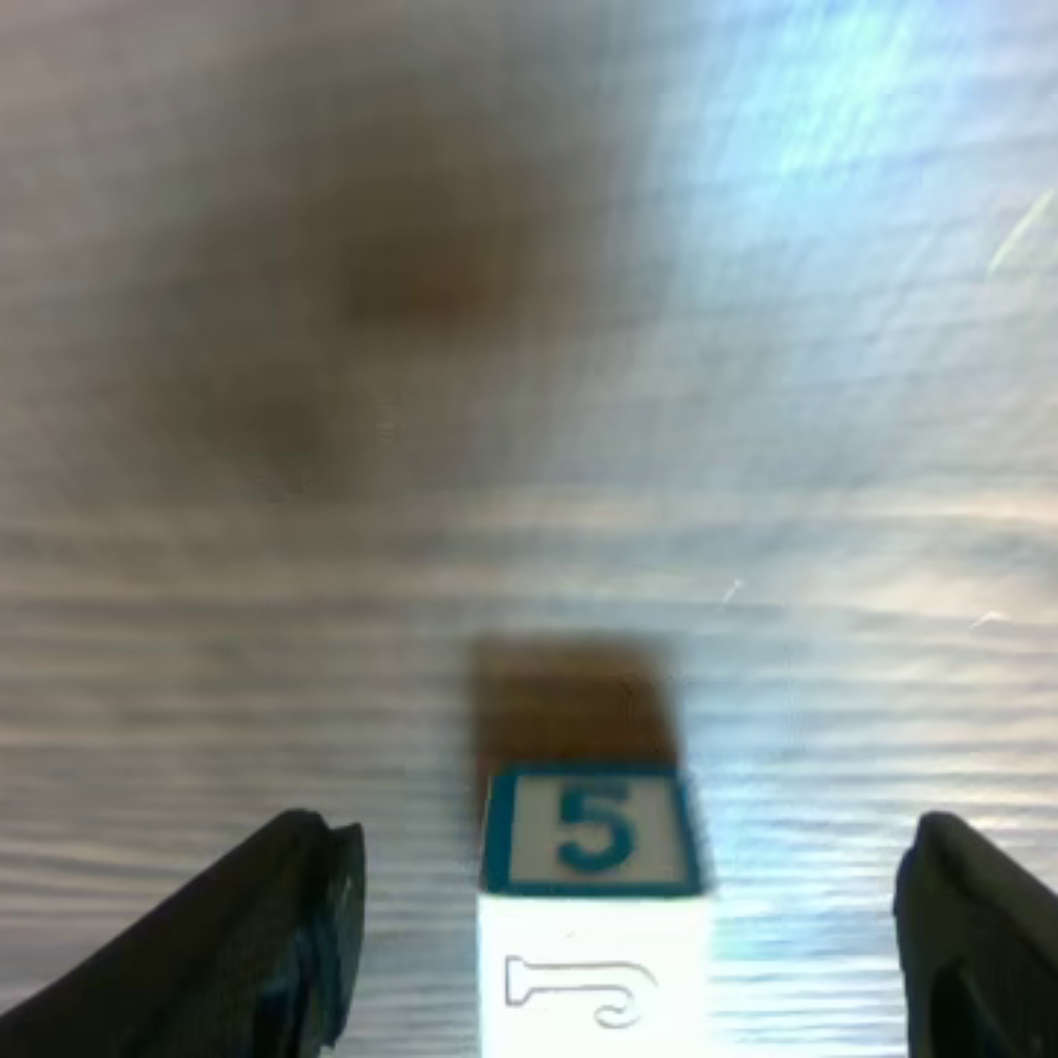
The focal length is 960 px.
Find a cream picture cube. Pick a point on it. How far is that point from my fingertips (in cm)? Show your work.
Where the fingertips would meet: at (587, 869), depth ≈ 9.5 cm
Cream picture cube: at (589, 900), depth ≈ 11.6 cm
Forward = object depth − fingertip depth = 11.6 − 9.5 = 2.1 cm
Right of the fingertips ≈ 0.0 cm
Down from the fingertips ≈ 1.1 cm
Total distance = √(forward² + right² + down²) = √(2.1² + 0.0² + 1.1²) = 2.4 cm
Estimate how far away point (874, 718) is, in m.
0.145
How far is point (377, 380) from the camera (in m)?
0.125
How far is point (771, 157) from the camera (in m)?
0.118
